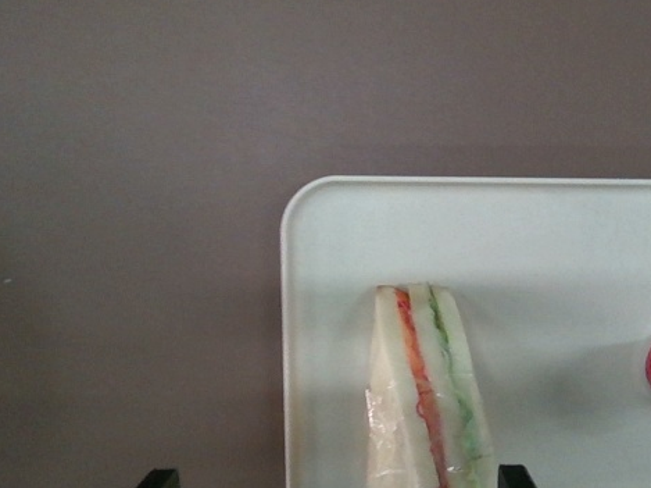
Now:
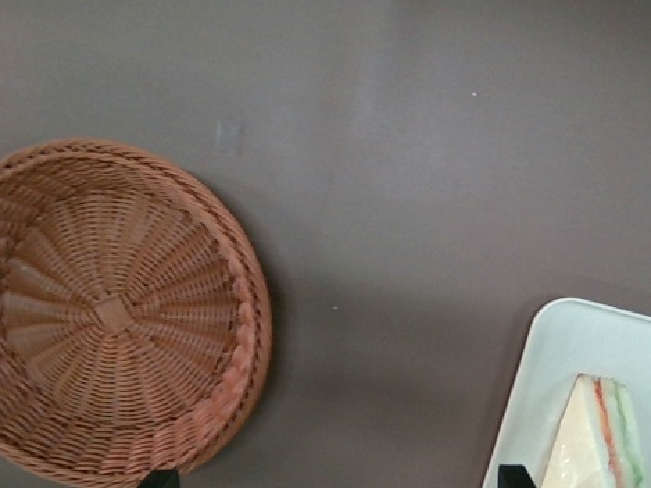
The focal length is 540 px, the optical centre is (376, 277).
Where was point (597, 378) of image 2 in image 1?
[403, 287]
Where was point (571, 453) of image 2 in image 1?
[380, 404]
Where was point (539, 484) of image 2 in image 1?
[370, 457]
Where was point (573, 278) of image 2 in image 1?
[330, 150]
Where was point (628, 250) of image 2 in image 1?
[396, 90]
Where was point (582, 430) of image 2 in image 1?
[382, 366]
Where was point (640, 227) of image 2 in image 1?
[404, 50]
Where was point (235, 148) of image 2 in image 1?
out of view
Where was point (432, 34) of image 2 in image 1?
out of view
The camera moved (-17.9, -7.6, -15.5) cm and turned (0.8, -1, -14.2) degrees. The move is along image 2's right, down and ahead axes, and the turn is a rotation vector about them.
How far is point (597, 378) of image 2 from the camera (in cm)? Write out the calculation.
Same point in image 1: (403, 287)
Lens distortion: small
Corrected for the turn = (403, 287) rotated by (-0.8, 1, 14.2) degrees = (408, 302)
Disparity in x = 408 - 597 = -189 px
Pixels from centre = 408 - 376 = 32 px
Depth = (focal length * move right - pixels from centre * move ahead) / disparity = (540 * (-17.9) - 32 * (-15.5)) / (-189) = (-9666 - (-496)) / (-189) = -9170 / (-189) = 48.5 cm
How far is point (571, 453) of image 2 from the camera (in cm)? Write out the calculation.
Same point in image 1: (380, 404)
Lens distortion: small
Corrected for the turn = (380, 404) rotated by (-0.8, 1, 14.2) degrees = (357, 410)
Disparity in x = 357 - 571 = -214 px
Pixels from centre = 357 - 376 = -19 px
Depth = (focal length * move right - pixels from centre * move ahead) / disparity = (540 * (-17.9) - (-19) * (-15.5)) / (-214) = (-9666 - 294.5) / (-214) = -9960.5 / (-214) = 46.5 cm
